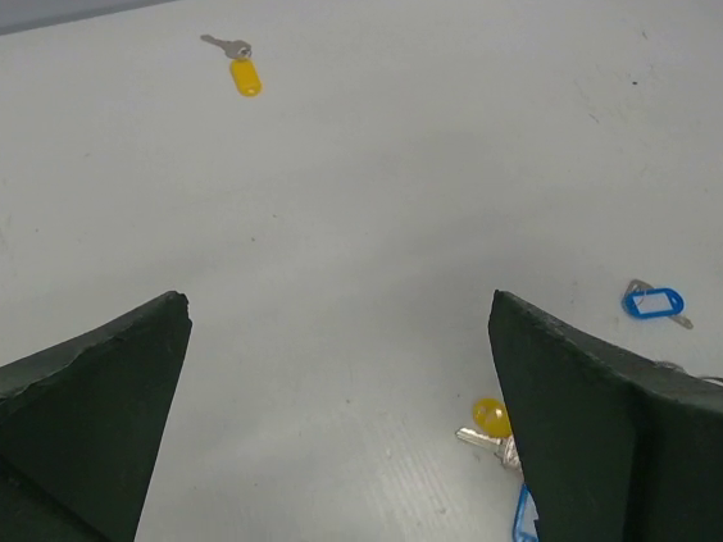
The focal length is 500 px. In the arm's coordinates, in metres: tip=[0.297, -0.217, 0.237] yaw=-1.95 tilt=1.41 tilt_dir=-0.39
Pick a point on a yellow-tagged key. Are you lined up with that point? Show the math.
Yellow-tagged key: pixel (244, 73)
Going straight down, the gripper lands at: (316, 430)
Gap right in the image: about -0.082 m
Gap up in the image: about 0.324 m
Image right, in the arm's axes = (cos(yaw), sin(yaw)) = (cos(-1.95), sin(-1.95)) = (-0.370, -0.929)
Image up, in the arm's axes = (-sin(yaw), cos(yaw)) = (0.929, -0.370)
Move = gap right * image right + gap up * image up = -0.082 * (-0.370, -0.929) + 0.324 * (0.929, -0.370) = (0.331, -0.044) m
Target = tip + move = (0.297, -0.217) + (0.331, -0.044) = (0.628, -0.261) m
Distance to move = sqrt(0.331^2 + (-0.044)^2) = 0.334 m
Lined up (within 0.02 m)? 0.334 >= 0.02, so no
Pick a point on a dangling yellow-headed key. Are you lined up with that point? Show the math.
Dangling yellow-headed key: pixel (239, 49)
Going straight down, the gripper lands at: (316, 430)
Gap right in the image: about -0.090 m
Gap up in the image: about 0.357 m
Image right, in the arm's axes = (cos(yaw), sin(yaw)) = (cos(-1.95), sin(-1.95)) = (-0.370, -0.929)
Image up, in the arm's axes = (-sin(yaw), cos(yaw)) = (0.929, -0.370)
Move = gap right * image right + gap up * image up = -0.090 * (-0.370, -0.929) + 0.357 * (0.929, -0.370) = (0.365, -0.048) m
Target = tip + move = (0.297, -0.217) + (0.365, -0.048) = (0.662, -0.265) m
Distance to move = sqrt(0.365^2 + (-0.048)^2) = 0.368 m
Lined up (within 0.02 m)? 0.368 >= 0.02, so no
